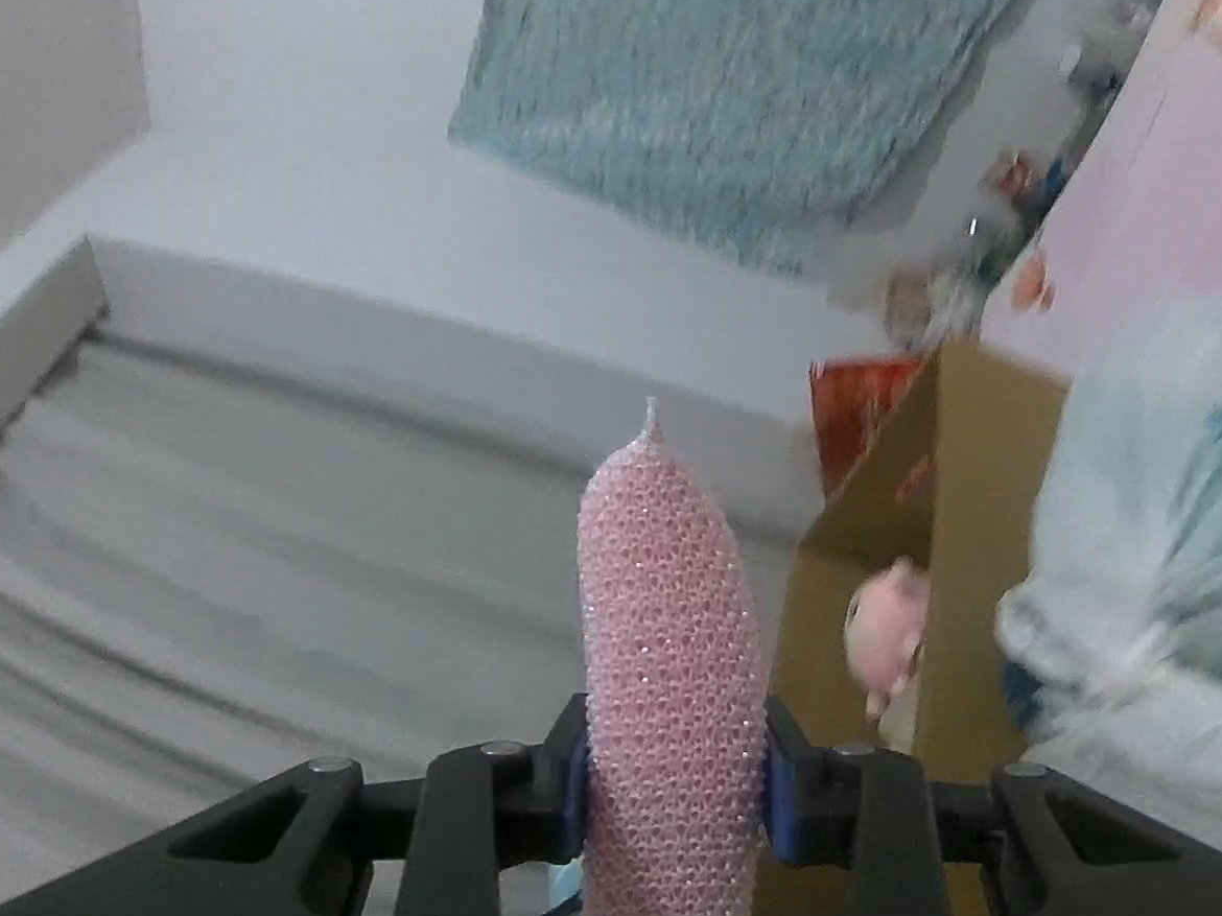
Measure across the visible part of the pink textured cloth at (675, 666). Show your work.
True span ≈ 2.8 cm
Endpoints: (587, 668), (763, 665)
Apparent span = √((763 − 587)² + (668 − 665)²) = 176 px
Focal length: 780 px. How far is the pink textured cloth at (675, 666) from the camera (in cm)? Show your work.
Depth = focal length × true span / apparent span = 780 × 2.8 / 176 = 12.4 cm
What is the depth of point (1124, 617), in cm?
25.5
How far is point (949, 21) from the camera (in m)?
1.417
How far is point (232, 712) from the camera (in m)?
1.423
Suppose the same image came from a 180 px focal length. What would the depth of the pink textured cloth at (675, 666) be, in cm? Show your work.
Depth = focal length × true span / apparent span = 180 × 2.8 / 176 = 2.9 cm
